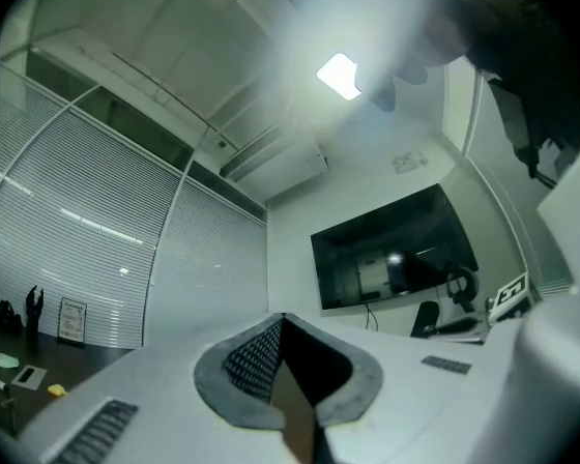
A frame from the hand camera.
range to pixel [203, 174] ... 1.55 metres.
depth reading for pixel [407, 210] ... 1.10 metres.
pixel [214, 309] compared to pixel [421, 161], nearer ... Pixel [214, 309].
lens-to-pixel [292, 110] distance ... 1.19 metres.
